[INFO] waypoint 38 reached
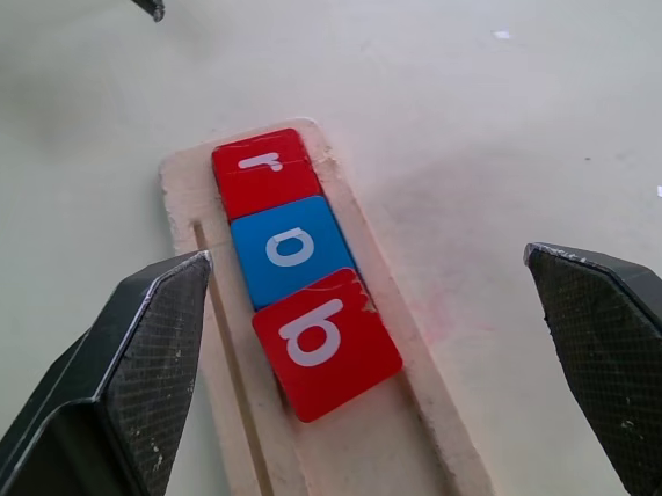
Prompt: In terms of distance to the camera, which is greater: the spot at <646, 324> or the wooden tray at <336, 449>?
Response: wooden tray at <336, 449>

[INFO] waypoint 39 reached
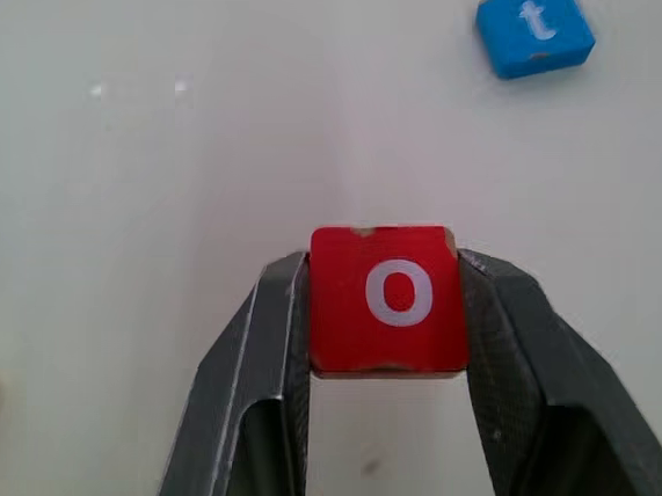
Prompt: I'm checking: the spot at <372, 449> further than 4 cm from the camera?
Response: Yes.

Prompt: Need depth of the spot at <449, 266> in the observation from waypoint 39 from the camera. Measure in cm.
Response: 9.5

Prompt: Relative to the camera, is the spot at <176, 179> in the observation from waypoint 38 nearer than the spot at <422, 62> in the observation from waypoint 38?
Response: Yes.

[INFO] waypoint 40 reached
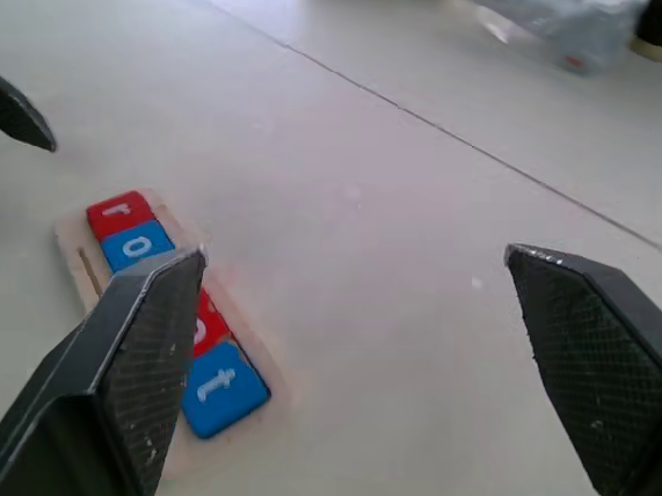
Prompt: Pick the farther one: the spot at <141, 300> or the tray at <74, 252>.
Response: tray at <74, 252>

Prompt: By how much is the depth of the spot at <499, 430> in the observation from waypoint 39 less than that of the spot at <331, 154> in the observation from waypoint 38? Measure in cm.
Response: 9.0

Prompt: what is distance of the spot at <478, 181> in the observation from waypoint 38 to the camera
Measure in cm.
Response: 16.2

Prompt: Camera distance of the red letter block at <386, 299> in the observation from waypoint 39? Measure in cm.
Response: 9.2

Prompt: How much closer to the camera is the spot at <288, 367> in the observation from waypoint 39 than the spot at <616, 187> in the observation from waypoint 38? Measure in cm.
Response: 9.5

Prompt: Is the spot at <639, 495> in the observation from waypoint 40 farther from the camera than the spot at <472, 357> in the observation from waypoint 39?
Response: No.

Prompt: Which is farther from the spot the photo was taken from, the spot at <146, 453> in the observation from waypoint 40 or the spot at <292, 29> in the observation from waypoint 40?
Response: spot at <292, 29> in the observation from waypoint 40

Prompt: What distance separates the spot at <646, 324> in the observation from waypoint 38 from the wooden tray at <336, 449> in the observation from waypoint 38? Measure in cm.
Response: 7.8

